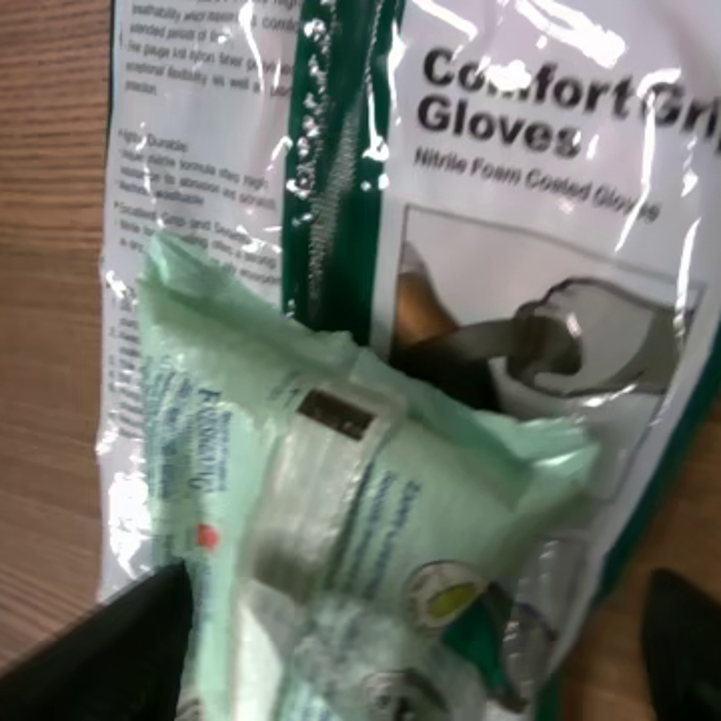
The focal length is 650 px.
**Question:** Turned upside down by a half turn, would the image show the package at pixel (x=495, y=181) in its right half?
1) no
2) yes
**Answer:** 1)

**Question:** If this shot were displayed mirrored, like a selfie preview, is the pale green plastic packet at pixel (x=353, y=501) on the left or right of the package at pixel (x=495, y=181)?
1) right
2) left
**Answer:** 1)

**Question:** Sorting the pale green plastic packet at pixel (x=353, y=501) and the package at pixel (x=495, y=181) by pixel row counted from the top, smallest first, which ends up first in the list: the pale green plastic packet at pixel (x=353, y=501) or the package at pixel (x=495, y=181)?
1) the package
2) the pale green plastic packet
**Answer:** 1)

